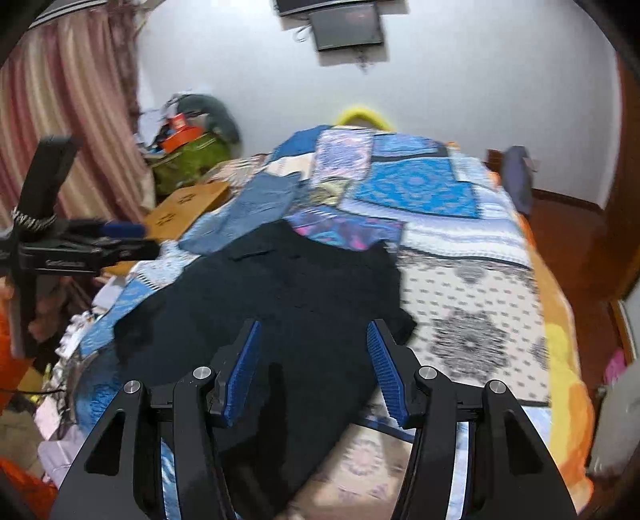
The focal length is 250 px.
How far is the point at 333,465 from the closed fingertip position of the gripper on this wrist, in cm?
10.8

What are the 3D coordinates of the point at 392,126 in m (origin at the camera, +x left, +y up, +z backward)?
(-0.495, 0.877, -1.318)

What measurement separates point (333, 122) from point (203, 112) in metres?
0.913

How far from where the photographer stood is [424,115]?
1198mm

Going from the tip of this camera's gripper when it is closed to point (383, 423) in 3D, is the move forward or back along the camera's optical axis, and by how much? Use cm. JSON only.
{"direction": "forward", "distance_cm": 3.6}

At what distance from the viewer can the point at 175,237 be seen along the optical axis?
665 millimetres

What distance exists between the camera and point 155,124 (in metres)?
1.428

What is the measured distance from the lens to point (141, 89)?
1.344 meters

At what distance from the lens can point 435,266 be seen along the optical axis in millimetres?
326

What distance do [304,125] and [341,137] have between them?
93.6 centimetres

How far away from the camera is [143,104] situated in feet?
4.670

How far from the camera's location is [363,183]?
0.503 meters

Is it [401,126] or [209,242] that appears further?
[401,126]

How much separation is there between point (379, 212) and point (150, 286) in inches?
18.93

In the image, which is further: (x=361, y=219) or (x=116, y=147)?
(x=116, y=147)

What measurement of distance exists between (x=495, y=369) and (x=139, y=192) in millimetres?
2006

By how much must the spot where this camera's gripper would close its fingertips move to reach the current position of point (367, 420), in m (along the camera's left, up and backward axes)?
(-0.042, -0.087, -0.037)

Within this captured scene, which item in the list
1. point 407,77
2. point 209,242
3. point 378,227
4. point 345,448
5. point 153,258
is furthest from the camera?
point 407,77

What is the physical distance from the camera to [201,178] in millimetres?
1125

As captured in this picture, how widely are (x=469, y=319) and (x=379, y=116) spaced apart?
1458 millimetres

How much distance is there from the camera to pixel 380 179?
1.801 ft

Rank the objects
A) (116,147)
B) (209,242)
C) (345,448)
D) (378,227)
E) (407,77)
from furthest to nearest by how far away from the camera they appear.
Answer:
(116,147), (407,77), (209,242), (378,227), (345,448)

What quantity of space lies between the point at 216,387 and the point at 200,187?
103.7cm

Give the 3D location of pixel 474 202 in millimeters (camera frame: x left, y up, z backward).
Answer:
(-319, 125, -402)

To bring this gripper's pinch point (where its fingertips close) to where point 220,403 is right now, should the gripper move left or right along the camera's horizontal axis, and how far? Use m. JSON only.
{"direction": "left", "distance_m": 0.029}

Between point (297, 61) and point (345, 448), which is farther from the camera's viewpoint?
point (297, 61)

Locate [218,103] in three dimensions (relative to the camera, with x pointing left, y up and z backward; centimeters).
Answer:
(66.7, 113.8, -136.4)
